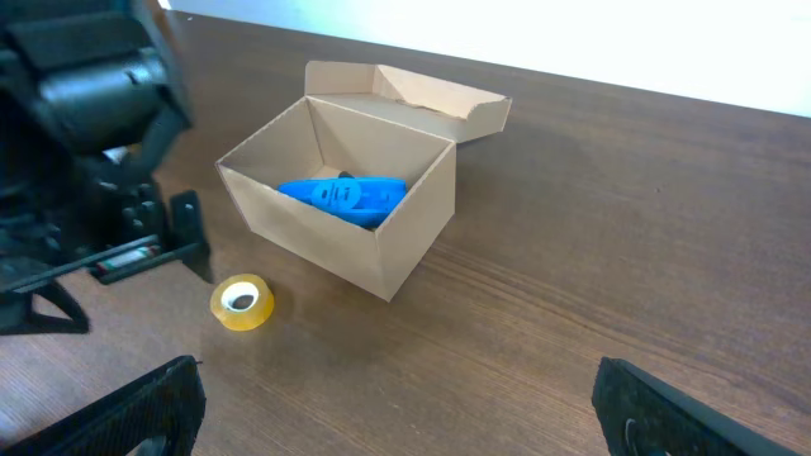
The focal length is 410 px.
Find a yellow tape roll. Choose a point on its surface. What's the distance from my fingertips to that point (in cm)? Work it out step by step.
Where the fingertips would meet: at (401, 377), depth ≈ 9.5 cm
Yellow tape roll: at (243, 303), depth ≈ 40.5 cm
Ahead = object depth − fingertip depth = 40.5 − 9.5 = 31.0 cm
Right of the fingertips ≈ -15.6 cm
Down from the fingertips ≈ 4.1 cm
Total distance = √(ahead² + right² + down²) = √(31.0² + (-15.6)² + 4.1²) = 34.9 cm
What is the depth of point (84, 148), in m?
0.20
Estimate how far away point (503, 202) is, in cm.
47.3
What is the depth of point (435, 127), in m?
0.45
